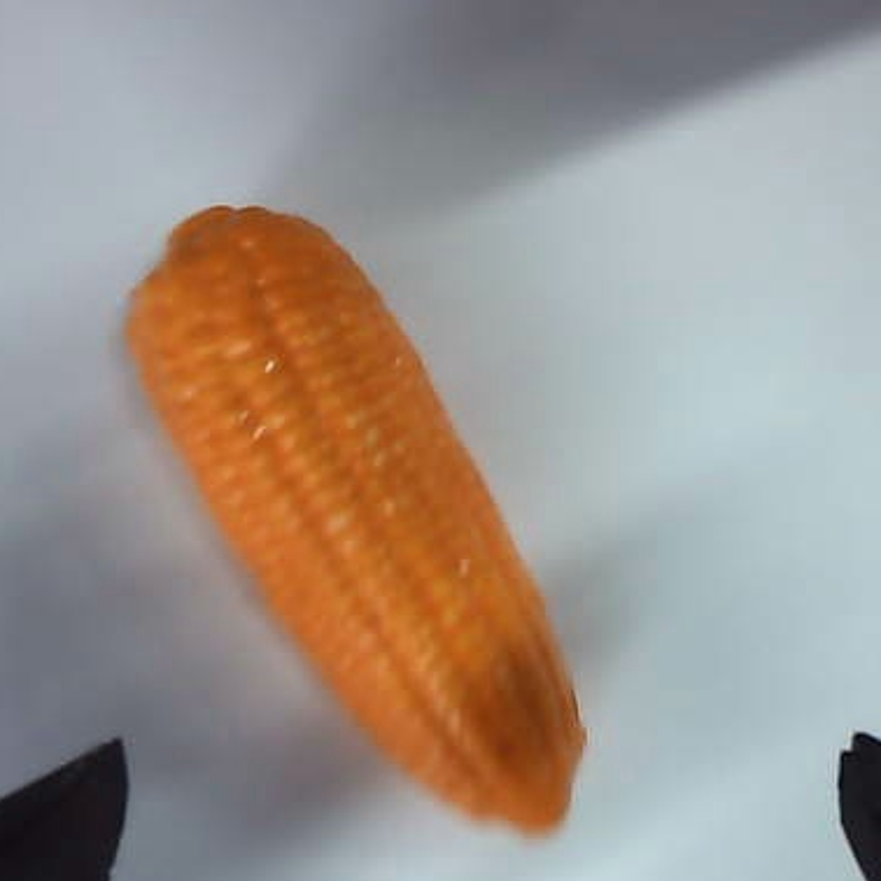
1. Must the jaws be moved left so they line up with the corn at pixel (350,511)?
Yes.
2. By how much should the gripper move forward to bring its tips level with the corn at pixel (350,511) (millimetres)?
Approx. 63 mm.
